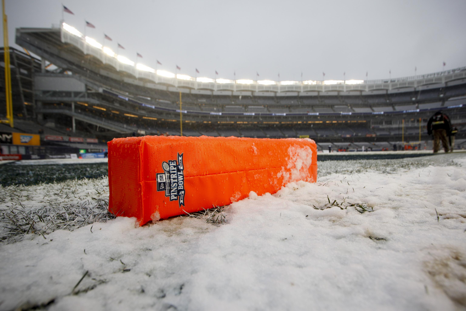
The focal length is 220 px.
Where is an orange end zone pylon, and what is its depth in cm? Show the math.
Location: (201, 171)
Edge pixels: (109, 183), (316, 158)
Apparent size = √((316 − 109)² + (183 − 158)²) = 209 px
Real size ≈ 32.8 cm
Distance = focal length × real size ÷ apparent size = 220 × 32.8 ÷ 209 = 34.5 cm
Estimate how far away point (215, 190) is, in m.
0.355
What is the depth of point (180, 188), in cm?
34.2
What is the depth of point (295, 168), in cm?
40.6
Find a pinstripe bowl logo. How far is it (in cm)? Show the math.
Location: (173, 180)
Edge pixels: (171, 160), (180, 207)
Apparent size = √((180 − 171)² + (207 − 160)²) = 48 px
Real size ≈ 7.3 cm
Distance = focal length × real size ÷ apparent size = 220 × 7.3 ÷ 48 = 33.5 cm
